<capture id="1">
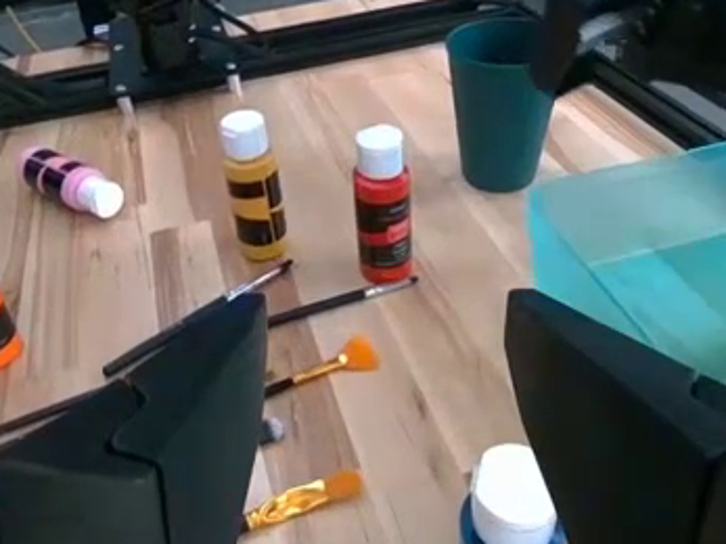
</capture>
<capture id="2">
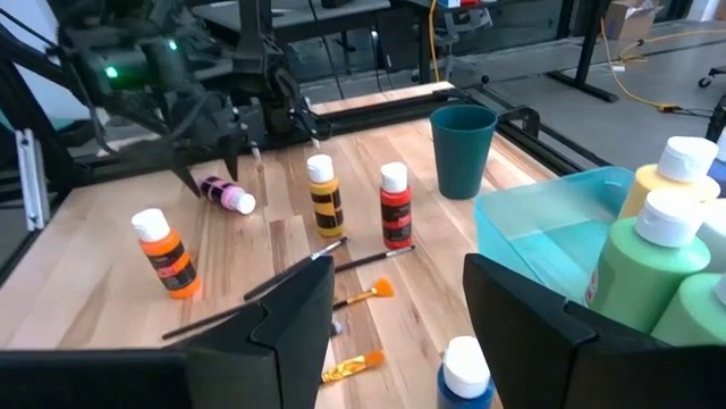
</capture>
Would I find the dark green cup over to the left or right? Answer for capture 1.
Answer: right
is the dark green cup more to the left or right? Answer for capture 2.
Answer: right
